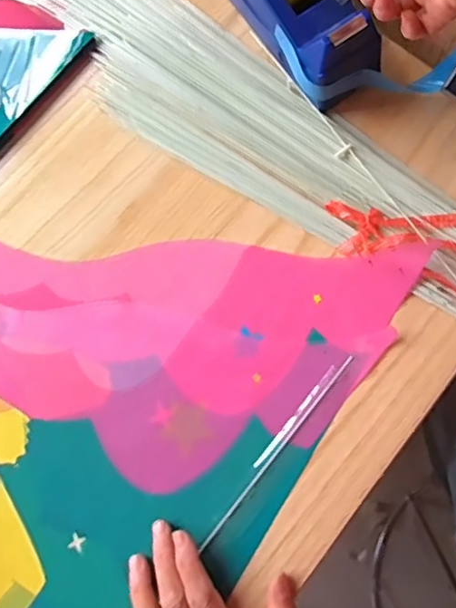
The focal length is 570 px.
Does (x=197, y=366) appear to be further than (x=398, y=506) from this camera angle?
No

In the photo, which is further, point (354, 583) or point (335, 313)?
point (354, 583)

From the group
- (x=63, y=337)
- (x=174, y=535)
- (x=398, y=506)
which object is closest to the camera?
(x=174, y=535)

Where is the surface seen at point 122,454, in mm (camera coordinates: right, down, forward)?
(-78, 111, 499)

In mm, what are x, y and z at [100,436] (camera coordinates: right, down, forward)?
(-96, 97, 501)

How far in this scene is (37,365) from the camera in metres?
0.517

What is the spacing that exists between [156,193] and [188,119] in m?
0.073

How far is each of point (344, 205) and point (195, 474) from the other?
0.796ft

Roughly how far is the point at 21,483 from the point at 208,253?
0.734 feet

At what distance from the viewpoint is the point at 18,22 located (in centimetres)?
54.4

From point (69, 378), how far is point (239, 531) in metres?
0.180

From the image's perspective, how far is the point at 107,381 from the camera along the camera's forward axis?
1.659 ft

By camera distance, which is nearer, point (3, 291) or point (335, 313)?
point (335, 313)

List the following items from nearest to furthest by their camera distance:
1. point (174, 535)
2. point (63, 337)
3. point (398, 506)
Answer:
point (174, 535)
point (63, 337)
point (398, 506)

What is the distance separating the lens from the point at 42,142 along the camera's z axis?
0.535 m

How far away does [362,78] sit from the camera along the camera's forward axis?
1.501 ft

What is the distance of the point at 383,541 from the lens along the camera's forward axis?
949mm

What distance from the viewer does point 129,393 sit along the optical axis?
501 mm

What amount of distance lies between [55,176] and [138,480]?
0.264 meters

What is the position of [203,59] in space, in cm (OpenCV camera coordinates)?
(-2.5, -22.8, 50.8)

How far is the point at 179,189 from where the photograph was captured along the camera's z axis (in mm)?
509

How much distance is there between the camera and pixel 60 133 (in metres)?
0.535

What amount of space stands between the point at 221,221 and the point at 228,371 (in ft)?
0.410
